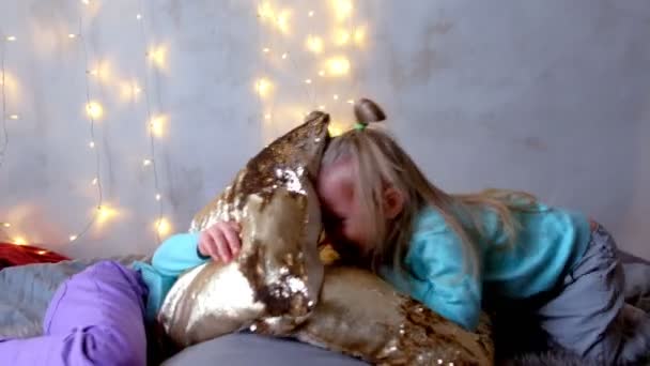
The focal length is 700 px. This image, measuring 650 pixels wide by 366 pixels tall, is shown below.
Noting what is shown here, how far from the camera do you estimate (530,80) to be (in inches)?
79.5

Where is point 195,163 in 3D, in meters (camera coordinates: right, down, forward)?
(-0.38, -0.06, 2.08)

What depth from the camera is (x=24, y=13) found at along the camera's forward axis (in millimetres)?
1944

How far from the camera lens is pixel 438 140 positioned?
6.75 feet

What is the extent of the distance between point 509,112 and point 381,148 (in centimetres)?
96

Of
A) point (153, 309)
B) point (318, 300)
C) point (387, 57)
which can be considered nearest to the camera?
point (318, 300)

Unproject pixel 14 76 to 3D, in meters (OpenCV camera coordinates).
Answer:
(-0.87, -0.30, 1.96)

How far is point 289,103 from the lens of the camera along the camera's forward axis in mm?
2055

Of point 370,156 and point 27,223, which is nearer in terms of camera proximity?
point 370,156

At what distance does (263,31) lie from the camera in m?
2.02

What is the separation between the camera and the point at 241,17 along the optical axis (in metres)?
2.02

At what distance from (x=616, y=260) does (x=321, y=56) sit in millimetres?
1045

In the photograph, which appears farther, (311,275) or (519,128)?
(519,128)

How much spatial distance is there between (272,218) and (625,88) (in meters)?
1.37

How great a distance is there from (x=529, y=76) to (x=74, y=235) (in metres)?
1.40

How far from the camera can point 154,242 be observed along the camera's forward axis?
2.11 metres

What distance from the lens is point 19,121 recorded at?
198 cm

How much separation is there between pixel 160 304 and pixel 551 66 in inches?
52.7

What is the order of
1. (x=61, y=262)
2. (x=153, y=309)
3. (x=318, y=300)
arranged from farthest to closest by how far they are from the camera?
(x=61, y=262) > (x=153, y=309) > (x=318, y=300)

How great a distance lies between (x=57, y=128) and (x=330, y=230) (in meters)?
1.15

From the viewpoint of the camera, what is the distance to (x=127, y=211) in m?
2.08

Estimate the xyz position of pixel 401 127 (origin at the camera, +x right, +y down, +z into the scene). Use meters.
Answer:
(0.22, -0.16, 2.05)

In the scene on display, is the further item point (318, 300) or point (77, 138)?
point (77, 138)
